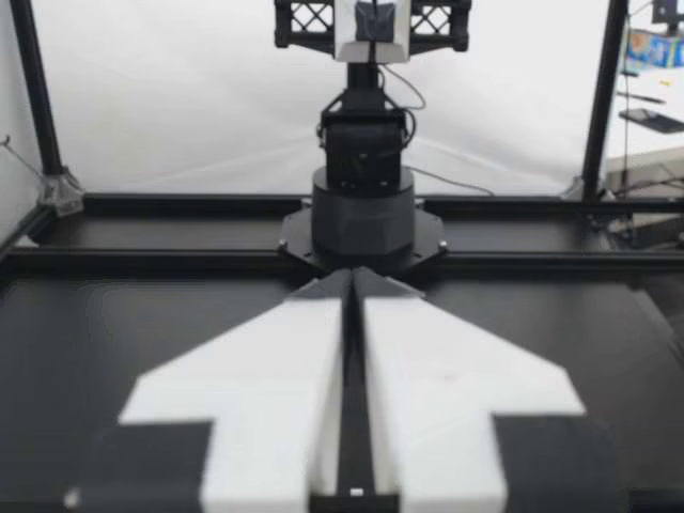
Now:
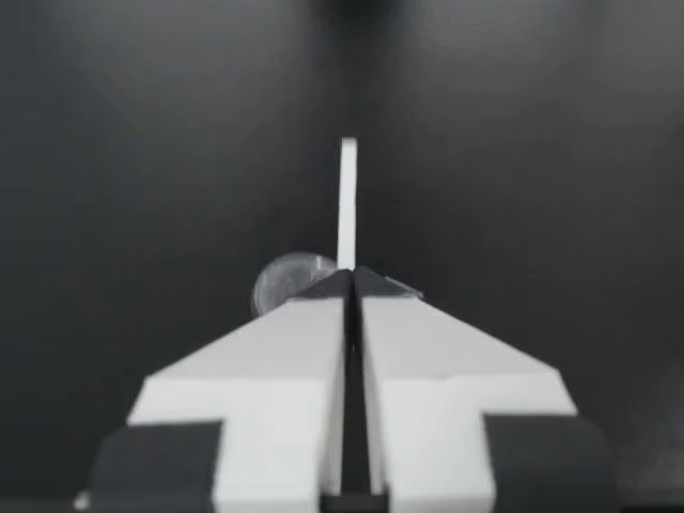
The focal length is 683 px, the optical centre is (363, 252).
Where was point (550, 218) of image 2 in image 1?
out of view
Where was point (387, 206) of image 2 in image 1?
out of view
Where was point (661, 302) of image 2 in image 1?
out of view
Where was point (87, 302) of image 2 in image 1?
out of view
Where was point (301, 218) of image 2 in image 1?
out of view
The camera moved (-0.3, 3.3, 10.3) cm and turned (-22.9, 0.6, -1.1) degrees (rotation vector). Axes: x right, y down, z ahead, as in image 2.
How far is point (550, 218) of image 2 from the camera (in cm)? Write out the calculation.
In image 1: out of view, so can't triangulate
Estimated depth ≈ 39.6 cm
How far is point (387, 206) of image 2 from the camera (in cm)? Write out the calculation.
In image 1: out of view, so can't triangulate
Estimated depth ≈ 39.9 cm
